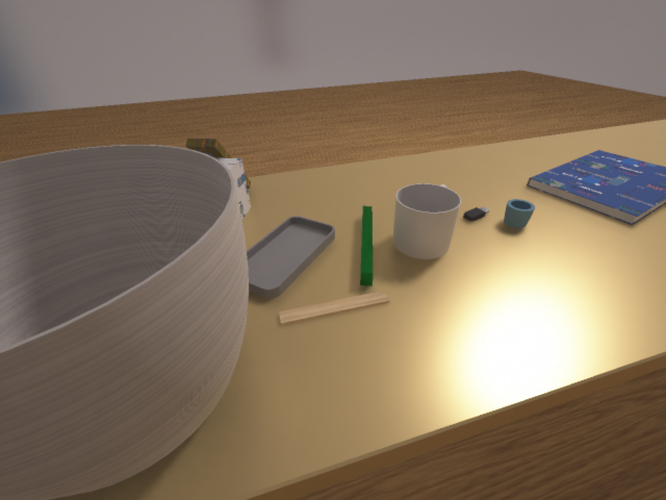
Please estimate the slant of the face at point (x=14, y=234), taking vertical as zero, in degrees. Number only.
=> 5
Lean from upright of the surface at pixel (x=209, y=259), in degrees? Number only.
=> 1
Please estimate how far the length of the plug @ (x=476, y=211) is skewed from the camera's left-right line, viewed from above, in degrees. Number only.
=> 32
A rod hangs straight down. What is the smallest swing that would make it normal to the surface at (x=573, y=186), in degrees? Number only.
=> 1
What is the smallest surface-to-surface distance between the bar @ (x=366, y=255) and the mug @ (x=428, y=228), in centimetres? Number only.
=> 3
